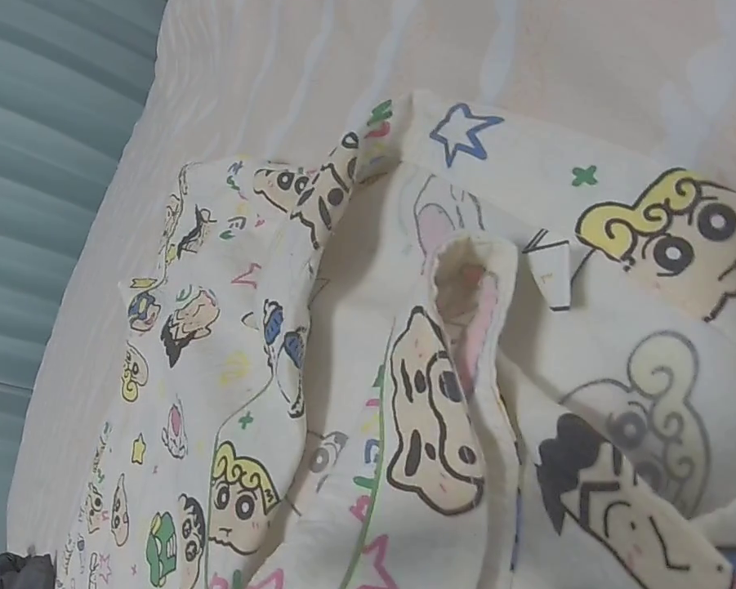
In the actual world, the point at column 58, row 230 is how far from the point at column 83, row 302? 817 mm
Let me know the depth of the point at column 83, row 302. 718 mm
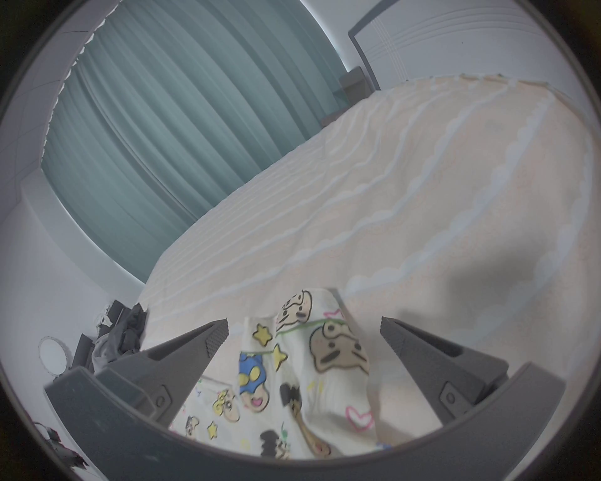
In the actual world, the point at column 253, row 230 is how far from the point at column 208, row 344? 328 mm
Let me know the depth of the point at column 232, row 346. 179 mm
